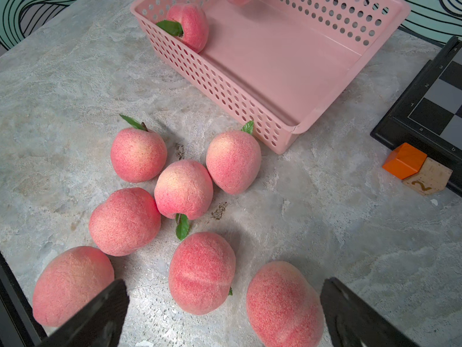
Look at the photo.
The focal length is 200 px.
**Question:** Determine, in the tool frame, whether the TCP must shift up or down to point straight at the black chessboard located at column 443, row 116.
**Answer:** Up

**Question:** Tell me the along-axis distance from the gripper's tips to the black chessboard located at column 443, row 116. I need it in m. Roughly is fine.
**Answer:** Roughly 0.20 m

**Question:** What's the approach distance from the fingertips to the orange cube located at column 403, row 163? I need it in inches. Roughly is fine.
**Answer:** Roughly 7 in

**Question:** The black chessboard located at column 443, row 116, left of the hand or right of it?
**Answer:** Right

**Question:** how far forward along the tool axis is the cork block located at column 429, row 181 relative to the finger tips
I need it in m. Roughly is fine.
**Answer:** Roughly 0.16 m

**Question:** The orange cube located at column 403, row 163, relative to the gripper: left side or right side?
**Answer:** Right

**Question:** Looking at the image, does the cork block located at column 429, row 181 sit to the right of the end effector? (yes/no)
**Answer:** Yes

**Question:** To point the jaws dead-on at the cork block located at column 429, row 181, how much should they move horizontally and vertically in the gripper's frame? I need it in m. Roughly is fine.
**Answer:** Right by 0.26 m, down by 0.03 m

